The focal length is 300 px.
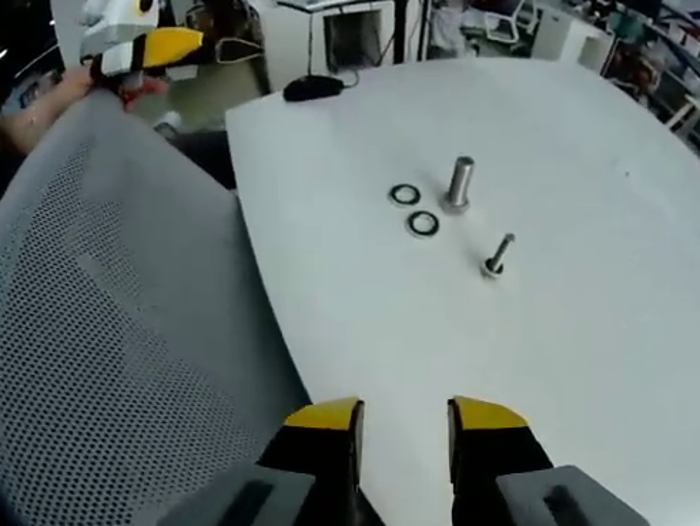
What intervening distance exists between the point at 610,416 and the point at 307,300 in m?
0.325

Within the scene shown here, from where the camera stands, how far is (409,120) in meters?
0.430

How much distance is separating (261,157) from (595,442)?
1.745 ft

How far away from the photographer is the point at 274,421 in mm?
228

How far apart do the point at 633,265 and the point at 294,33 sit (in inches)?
86.13

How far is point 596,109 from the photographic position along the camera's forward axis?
48.4cm

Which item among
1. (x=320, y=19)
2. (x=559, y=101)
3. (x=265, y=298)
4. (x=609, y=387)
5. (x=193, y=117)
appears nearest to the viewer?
(x=609, y=387)

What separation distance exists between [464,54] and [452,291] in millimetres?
2498

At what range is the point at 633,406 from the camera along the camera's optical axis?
0.174 m

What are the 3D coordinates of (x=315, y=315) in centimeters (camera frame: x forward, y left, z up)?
(27.2, 3.2, -4.8)

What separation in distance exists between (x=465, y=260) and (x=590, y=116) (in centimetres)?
56.5

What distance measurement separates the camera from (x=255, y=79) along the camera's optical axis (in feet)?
8.111

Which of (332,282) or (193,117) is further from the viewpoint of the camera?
(193,117)

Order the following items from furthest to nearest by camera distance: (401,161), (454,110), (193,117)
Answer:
(193,117) → (454,110) → (401,161)

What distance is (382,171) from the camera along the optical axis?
0.366 metres

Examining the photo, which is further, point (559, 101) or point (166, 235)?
point (559, 101)

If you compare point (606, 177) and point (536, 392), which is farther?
point (606, 177)

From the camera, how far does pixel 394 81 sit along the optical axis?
516 millimetres

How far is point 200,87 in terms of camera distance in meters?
2.615

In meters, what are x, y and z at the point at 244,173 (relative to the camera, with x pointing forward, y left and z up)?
(0.393, 0.151, 0.125)

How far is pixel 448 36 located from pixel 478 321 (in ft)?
8.151

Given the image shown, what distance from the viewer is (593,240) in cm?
28.5

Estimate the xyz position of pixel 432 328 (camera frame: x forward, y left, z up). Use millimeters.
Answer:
(254, -72, -58)
